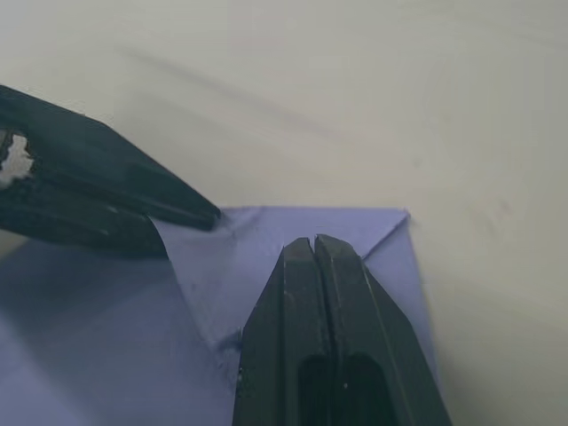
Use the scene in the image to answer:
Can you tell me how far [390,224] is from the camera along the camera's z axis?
11.0 centimetres

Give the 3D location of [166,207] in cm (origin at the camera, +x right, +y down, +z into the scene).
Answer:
(-3.5, -0.1, 10.2)

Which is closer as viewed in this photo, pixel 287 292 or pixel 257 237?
pixel 287 292

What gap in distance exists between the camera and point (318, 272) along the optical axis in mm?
73

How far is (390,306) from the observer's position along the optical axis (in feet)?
0.215

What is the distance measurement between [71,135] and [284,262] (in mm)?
69

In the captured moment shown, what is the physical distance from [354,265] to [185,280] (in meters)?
0.052

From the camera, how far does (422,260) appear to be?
0.104 metres

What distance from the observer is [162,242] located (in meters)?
0.106

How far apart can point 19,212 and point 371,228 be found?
0.100m

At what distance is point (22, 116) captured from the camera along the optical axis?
0.295 ft

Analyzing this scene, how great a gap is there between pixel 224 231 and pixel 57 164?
50 millimetres

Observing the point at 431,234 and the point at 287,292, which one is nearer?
the point at 287,292

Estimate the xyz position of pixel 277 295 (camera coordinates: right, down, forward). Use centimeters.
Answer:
(-0.1, 1.7, 6.9)

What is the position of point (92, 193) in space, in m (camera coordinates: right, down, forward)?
(-0.054, -0.005, 0.097)

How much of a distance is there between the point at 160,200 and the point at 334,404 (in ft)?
0.235

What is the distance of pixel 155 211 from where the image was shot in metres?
0.102

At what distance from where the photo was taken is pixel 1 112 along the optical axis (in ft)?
0.287

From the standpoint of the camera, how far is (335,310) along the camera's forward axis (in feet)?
0.206

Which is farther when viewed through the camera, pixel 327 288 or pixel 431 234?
pixel 431 234
